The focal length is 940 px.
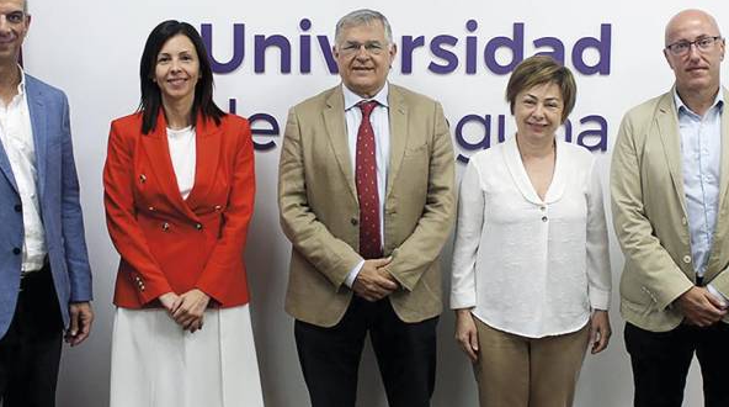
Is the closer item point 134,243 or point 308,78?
point 134,243

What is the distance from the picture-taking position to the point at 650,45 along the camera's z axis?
379 cm

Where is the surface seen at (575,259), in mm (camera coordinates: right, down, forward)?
(722, 192, 3209)

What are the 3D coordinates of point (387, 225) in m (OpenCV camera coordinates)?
(0.08, 0.08, 3.30)

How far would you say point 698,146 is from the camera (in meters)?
3.17

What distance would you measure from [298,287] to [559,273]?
3.00 ft

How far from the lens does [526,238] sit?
3181 mm

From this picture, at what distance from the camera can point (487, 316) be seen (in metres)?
3.25

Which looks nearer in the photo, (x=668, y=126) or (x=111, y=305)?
(x=668, y=126)

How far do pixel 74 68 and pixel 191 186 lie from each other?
3.11 ft

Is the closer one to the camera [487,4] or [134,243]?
[134,243]

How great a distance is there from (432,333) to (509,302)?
1.05ft

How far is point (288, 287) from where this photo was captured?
3.40 metres

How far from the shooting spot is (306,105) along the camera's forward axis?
341 cm

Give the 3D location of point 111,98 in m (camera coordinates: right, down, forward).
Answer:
(-1.03, -0.43, 3.78)

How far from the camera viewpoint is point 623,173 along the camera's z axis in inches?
127

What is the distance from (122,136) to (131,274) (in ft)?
1.56

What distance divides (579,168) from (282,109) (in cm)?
123

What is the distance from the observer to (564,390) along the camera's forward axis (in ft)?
10.6

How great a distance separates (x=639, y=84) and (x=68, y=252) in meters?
2.30

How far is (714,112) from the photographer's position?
322cm
